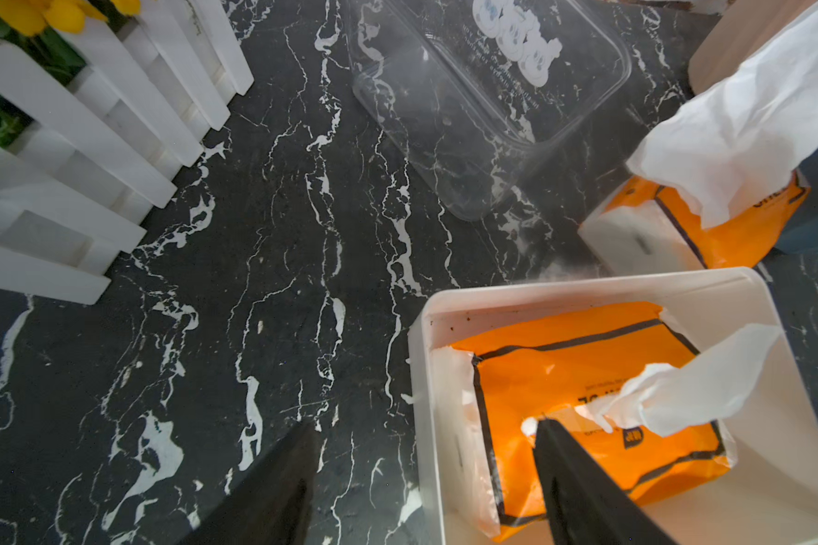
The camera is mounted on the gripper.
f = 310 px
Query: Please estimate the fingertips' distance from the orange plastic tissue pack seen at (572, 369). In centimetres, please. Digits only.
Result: 10.4
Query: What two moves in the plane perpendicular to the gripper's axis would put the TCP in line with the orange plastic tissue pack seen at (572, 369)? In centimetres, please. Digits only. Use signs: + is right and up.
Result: 7.6, -3.6
